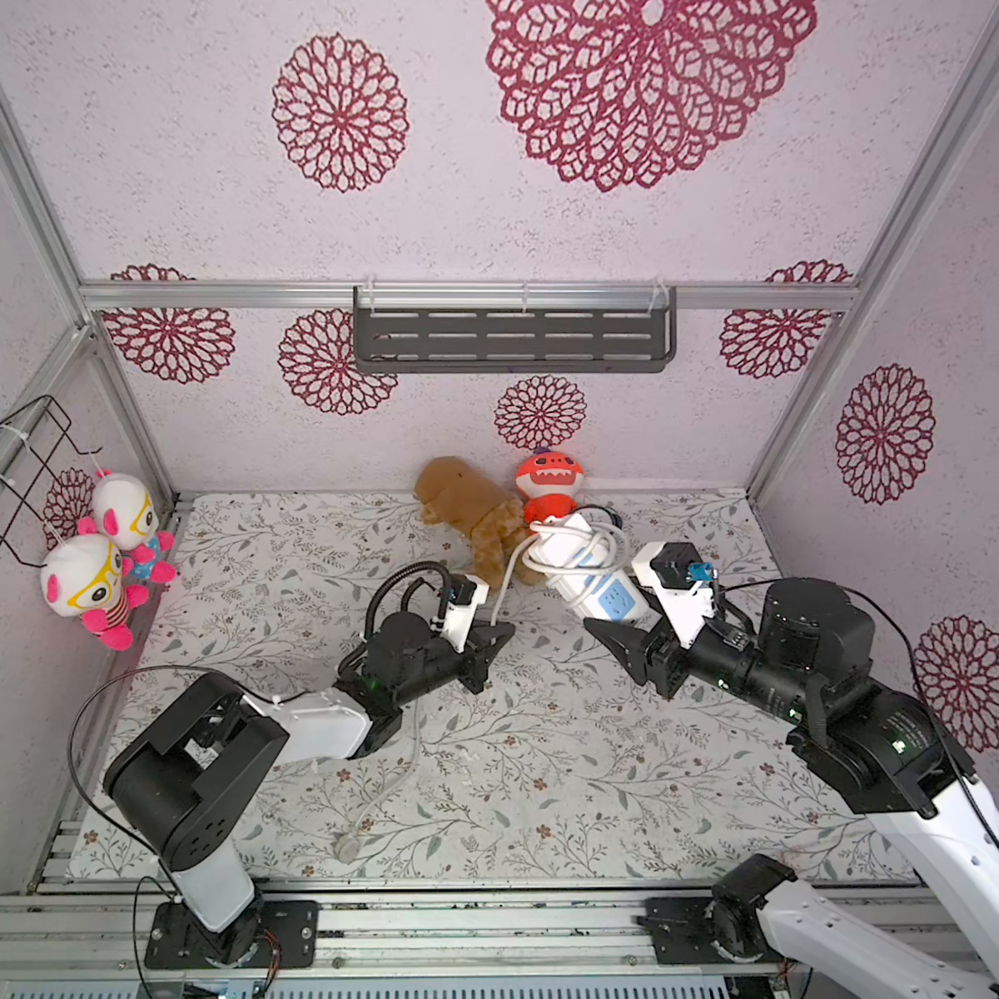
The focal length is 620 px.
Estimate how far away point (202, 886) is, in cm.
56.0
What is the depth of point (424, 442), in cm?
119.9
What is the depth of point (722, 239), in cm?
90.3
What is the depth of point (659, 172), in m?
0.835
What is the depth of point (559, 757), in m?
0.903
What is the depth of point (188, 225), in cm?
88.5
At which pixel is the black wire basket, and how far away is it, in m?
(36, 437), 0.820 m
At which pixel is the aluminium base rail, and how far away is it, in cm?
(588, 939), 76.7 cm
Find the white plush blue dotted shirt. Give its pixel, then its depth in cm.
(126, 516), 96.0 cm
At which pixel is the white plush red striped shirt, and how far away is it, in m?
(83, 577), 0.860 m
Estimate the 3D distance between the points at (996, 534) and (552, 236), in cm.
68.9
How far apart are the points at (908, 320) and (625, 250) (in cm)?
41.1
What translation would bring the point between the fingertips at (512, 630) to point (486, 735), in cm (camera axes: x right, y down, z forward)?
-2.9, 16.5, 7.4
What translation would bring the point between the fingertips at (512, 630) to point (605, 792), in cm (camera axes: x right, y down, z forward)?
13.5, 23.2, 2.5
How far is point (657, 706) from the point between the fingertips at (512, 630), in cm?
28.8
